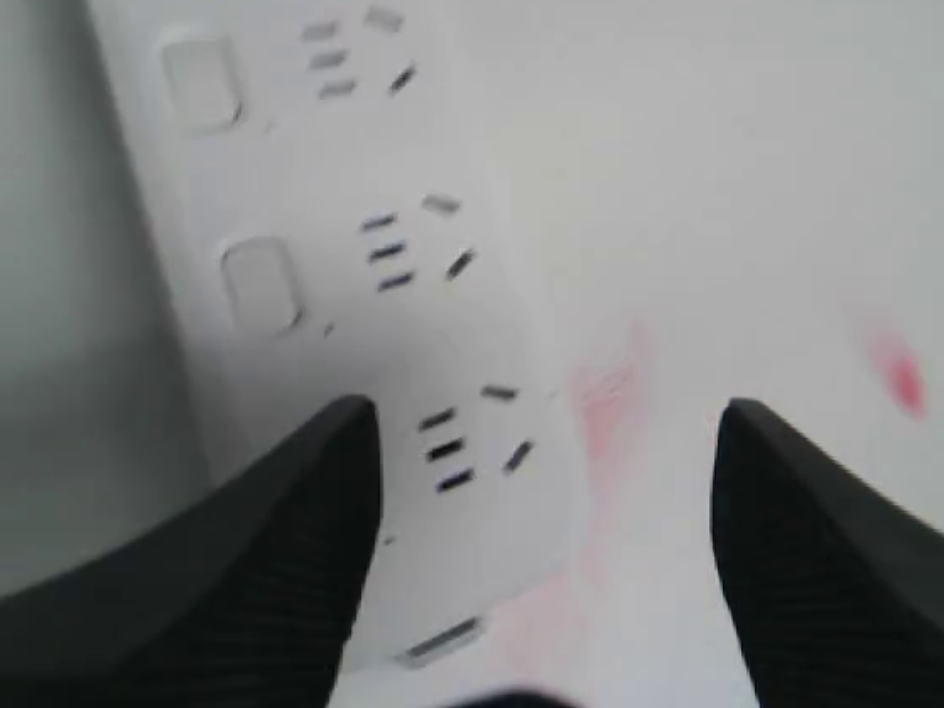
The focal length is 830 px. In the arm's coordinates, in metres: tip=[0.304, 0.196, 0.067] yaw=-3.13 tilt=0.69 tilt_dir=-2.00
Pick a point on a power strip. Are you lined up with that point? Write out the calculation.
Power strip: pixel (313, 191)
Going straight down, the gripper lands at: (452, 503)
Offset right in the picture ≈ -0.032 m
Offset up in the picture ≈ 0.060 m
Picture right, in the arm's axes = (cos(yaw), sin(yaw)) = (cos(-3.13), sin(-3.13)) = (-1.000, -0.012)
Picture up, in the arm's axes = (-sin(yaw), cos(yaw)) = (0.012, -1.000)
Move = offset right × picture right + offset up × picture up = -0.032 × (-1.000, -0.012) + 0.060 × (0.012, -1.000) = (0.033, -0.060) m
New position = tip + move = (0.304, 0.196) + (0.033, -0.060) = (0.337, 0.136) m
Distance to move = √(0.033² + (-0.060)²) = 0.068 m
Lined up (within 0.02 m)? 0.068 ≥ 0.02, so no
